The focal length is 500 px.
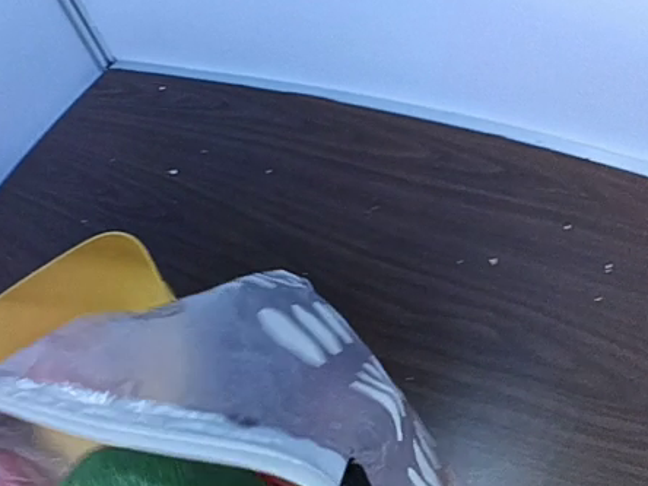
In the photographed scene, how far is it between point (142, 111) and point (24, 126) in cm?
28.8

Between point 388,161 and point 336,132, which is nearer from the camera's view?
point 388,161

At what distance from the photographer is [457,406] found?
0.38m

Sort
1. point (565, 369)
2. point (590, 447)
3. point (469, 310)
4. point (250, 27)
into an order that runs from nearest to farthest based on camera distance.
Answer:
point (590, 447) < point (565, 369) < point (469, 310) < point (250, 27)

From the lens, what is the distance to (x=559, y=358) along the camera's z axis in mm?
379

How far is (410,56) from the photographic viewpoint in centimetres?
54.0

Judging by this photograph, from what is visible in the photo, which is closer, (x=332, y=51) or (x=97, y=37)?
(x=332, y=51)

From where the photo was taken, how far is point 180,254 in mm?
540

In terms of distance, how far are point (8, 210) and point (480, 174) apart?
0.70 metres

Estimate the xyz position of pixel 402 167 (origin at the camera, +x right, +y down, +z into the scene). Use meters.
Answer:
(0.086, -0.083, 0.536)

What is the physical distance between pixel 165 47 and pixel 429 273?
0.60 meters

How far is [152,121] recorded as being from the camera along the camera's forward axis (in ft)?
2.31

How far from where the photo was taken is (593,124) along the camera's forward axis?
47.6cm

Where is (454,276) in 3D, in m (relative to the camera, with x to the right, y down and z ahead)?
(0.120, 0.031, 0.447)

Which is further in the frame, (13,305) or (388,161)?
(388,161)

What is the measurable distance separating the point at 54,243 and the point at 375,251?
435mm

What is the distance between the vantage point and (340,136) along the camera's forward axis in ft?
1.92

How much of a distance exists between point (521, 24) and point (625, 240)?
0.776 feet

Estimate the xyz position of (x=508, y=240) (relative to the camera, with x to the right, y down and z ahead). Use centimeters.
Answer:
(17.7, -0.2, 45.3)

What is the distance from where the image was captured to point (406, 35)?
51.8 cm

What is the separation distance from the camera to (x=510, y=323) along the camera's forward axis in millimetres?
408

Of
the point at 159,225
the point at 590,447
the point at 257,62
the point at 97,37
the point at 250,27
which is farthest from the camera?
the point at 97,37

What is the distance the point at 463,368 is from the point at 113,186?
1.674 feet
